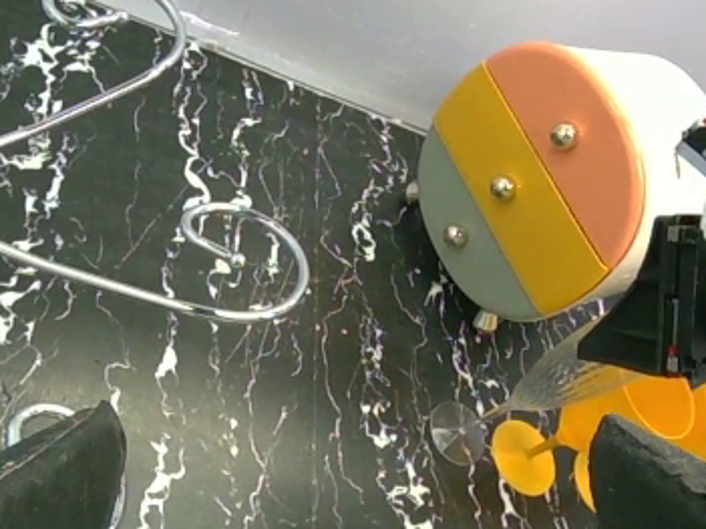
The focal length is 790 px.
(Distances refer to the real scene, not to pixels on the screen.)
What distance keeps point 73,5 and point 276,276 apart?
31.0 centimetres

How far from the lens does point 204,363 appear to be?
0.615 metres

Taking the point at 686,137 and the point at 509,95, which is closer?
the point at 686,137

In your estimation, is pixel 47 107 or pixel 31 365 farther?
pixel 47 107

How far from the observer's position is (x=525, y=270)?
703mm

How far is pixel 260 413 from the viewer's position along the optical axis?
61.5 cm

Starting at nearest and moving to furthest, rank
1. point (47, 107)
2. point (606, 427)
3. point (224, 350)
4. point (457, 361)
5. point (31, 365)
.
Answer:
point (606, 427) < point (31, 365) < point (224, 350) < point (47, 107) < point (457, 361)

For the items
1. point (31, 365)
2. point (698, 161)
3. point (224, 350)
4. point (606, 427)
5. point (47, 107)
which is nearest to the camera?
point (606, 427)

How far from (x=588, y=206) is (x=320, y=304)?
0.798ft

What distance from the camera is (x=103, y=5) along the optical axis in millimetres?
767

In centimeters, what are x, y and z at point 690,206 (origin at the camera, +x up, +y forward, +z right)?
(4.9, 67.1, 28.7)

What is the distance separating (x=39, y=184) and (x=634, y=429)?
586 millimetres

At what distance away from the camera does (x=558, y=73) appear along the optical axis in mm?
658

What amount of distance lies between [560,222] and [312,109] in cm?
30.2

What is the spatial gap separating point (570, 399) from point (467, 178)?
0.774ft

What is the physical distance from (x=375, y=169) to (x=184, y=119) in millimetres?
206

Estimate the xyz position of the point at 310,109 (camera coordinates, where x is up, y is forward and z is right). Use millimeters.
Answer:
(159, 837, -43)

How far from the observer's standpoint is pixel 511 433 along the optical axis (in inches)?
28.88

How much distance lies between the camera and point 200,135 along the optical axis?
0.740 m

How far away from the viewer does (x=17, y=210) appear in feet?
1.985

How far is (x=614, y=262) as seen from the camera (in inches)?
25.21

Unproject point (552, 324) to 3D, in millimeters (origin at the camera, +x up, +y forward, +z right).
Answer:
(-66, 852, 216)

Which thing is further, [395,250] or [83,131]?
[395,250]
